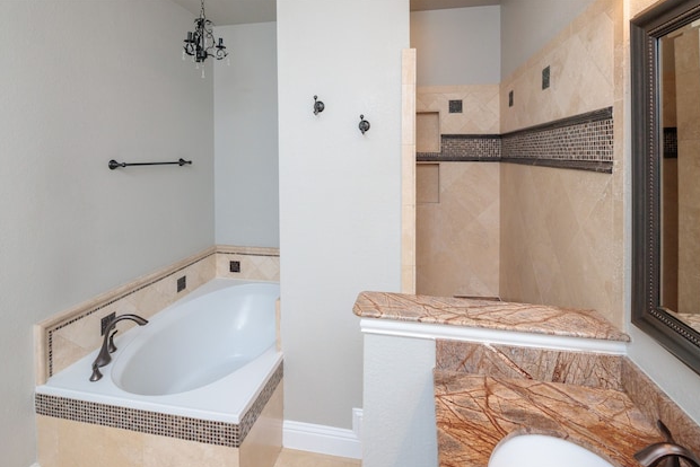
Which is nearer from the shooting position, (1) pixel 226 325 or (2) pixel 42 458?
(2) pixel 42 458

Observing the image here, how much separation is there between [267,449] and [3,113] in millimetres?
1898

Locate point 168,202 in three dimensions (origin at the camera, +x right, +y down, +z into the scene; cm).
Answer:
(-126, -22, 288)

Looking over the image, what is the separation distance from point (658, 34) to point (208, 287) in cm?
308

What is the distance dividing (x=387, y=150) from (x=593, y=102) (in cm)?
93

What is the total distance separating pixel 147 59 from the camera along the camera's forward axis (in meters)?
2.62

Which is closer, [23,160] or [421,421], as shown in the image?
[421,421]

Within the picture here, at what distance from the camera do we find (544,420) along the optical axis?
3.30ft

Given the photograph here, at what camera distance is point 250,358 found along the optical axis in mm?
2979

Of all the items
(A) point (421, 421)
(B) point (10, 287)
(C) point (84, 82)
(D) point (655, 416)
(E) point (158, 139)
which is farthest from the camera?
(E) point (158, 139)

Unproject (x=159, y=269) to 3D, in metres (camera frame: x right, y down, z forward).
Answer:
(-1.29, 0.24, 2.79)

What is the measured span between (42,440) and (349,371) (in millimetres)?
1447

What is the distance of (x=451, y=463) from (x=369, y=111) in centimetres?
167

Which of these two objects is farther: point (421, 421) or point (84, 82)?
point (84, 82)

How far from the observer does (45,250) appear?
1.91 meters

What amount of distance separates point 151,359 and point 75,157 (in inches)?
47.2

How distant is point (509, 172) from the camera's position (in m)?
2.75

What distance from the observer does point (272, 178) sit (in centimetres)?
332

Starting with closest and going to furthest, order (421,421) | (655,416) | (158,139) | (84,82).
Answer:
(655,416) → (421,421) → (84,82) → (158,139)

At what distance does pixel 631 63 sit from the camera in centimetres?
112

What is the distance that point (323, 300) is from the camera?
2218 millimetres

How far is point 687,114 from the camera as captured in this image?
904 mm

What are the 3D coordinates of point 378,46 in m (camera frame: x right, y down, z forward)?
(0.14, -0.94, 2.07)
